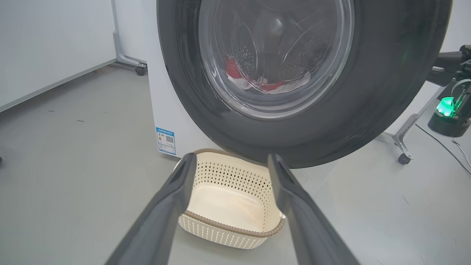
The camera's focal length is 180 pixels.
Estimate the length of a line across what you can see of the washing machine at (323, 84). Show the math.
True size ≈ 57.8 cm
Endpoints: (149, 84), (422, 84)
Size in the image = 422 - 149 = 273 px
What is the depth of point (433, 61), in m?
0.197
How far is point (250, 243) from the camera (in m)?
0.439
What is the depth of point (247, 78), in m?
0.521
